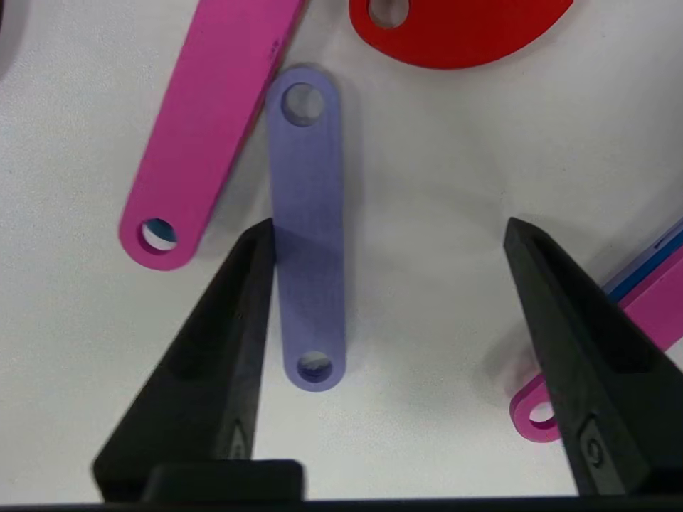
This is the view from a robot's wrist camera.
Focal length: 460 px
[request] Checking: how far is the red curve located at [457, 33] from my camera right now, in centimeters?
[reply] 10.5 centimeters
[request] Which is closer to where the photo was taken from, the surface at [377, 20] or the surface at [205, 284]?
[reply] the surface at [377, 20]
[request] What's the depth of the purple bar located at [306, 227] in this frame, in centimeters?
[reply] 12.0 centimeters
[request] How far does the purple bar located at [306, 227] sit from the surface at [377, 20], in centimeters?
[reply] 5.3 centimeters
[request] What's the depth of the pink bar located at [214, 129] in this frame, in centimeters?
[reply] 10.8 centimeters
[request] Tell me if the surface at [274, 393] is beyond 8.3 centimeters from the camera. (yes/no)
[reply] yes
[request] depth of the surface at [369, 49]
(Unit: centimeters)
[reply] 11.2 centimeters
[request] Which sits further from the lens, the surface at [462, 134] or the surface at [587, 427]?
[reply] the surface at [462, 134]
